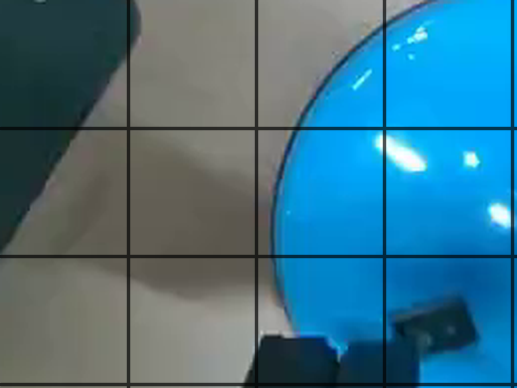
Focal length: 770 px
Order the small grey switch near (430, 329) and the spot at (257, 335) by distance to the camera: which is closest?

the small grey switch near (430, 329)

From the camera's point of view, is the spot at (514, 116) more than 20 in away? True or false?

false

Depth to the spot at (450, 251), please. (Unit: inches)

approximately 8 in

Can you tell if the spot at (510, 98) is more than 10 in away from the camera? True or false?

false

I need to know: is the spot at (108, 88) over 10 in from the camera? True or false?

false

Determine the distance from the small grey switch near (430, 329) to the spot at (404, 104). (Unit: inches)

approximately 2 in

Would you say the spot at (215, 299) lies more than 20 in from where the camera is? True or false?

false

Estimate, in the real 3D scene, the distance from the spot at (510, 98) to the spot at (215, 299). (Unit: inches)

approximately 4 in

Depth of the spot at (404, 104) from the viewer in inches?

approximately 8 in

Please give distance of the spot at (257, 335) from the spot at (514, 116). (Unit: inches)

approximately 4 in

